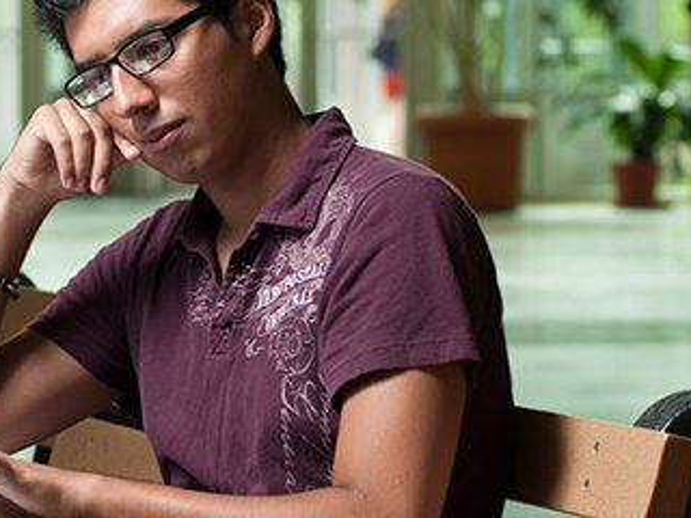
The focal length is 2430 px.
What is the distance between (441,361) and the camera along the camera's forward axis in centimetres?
188

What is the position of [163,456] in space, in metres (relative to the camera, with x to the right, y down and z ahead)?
(-0.17, 0.18, 2.24)

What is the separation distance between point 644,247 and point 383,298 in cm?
1084

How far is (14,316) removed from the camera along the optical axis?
322cm

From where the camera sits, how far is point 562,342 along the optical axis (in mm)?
8577

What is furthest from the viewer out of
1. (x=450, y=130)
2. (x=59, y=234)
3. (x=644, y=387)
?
(x=450, y=130)

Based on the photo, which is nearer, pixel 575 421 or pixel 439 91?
pixel 575 421

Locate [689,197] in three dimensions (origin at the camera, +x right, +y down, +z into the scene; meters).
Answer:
(2.22, -0.40, 15.85)

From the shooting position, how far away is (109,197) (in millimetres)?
16266

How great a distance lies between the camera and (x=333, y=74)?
1619cm

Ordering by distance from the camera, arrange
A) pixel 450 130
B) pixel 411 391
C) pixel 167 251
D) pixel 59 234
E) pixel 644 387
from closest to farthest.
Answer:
pixel 411 391 → pixel 167 251 → pixel 644 387 → pixel 59 234 → pixel 450 130

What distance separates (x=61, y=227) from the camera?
12.8 m

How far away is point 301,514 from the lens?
1.92 m

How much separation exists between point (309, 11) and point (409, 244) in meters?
14.6

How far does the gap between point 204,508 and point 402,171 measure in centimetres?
32

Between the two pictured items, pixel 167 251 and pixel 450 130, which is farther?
pixel 450 130

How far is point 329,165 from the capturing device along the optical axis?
83.2 inches

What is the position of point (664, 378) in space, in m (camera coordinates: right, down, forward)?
(1.00, 0.38, 7.68)

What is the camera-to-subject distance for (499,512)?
7.15 ft

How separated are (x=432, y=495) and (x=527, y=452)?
0.26 metres

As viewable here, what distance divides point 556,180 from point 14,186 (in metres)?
13.9

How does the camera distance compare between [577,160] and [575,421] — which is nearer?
[575,421]

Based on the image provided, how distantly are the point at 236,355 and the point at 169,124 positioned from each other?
21 centimetres
